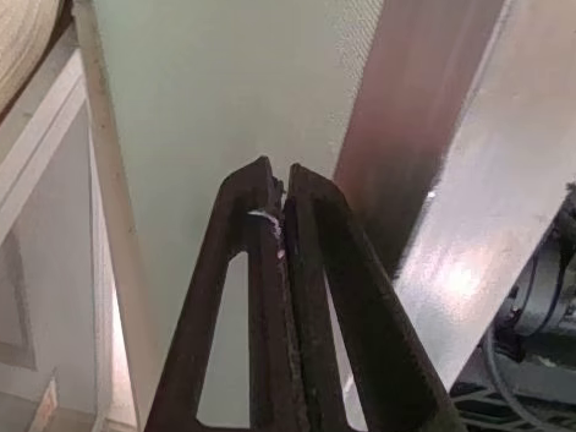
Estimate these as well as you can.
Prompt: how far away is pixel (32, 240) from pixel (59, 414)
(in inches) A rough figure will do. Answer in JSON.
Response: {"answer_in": 15}

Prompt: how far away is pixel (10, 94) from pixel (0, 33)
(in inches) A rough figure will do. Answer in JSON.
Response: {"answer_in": 2}

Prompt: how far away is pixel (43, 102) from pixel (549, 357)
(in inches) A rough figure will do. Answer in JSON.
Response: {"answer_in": 20}

